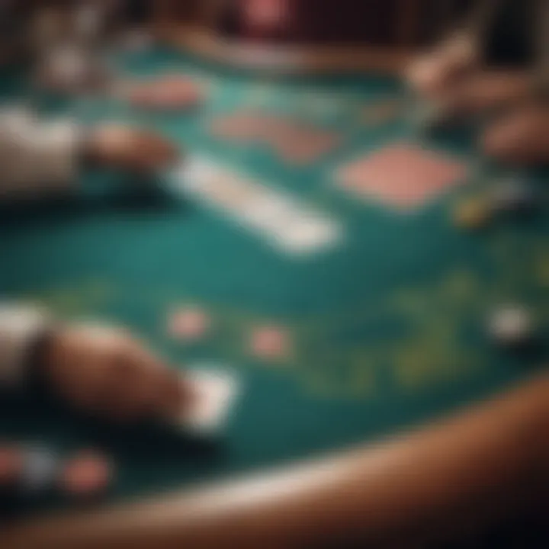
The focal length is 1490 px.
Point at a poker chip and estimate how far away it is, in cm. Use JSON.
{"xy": [86, 474], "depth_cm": 116.9}
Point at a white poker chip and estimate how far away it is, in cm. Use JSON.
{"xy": [512, 325], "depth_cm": 132.7}
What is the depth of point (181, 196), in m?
1.616
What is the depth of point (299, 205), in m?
1.586
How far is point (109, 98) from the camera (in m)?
1.967
